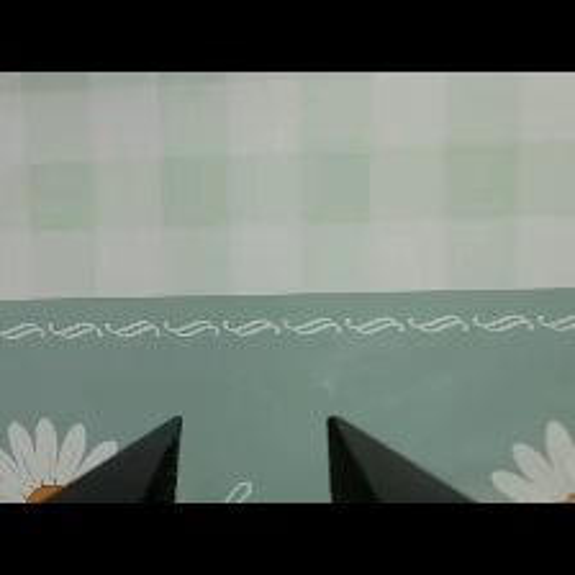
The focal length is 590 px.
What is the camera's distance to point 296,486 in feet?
1.192

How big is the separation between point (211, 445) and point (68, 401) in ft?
0.312

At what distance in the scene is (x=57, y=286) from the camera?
365mm

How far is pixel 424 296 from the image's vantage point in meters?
0.346

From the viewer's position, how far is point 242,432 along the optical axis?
1.189ft

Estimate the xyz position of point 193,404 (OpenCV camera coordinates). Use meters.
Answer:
(-0.035, 0.053, 0.364)

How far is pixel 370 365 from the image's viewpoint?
0.352 m

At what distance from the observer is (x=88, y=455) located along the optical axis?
0.373 metres

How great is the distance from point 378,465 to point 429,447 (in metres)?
0.219

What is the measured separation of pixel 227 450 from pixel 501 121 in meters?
0.249

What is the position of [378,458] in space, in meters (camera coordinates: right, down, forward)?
(0.034, 0.037, 0.157)

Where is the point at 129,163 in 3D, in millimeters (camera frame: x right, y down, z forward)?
(-72, -94, 353)

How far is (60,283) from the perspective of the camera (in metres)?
0.365

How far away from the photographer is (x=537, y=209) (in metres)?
0.335

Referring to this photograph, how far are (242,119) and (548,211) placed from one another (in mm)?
182

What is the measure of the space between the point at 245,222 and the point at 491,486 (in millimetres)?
216

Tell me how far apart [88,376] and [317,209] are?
0.572ft

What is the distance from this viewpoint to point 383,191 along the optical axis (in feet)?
1.120
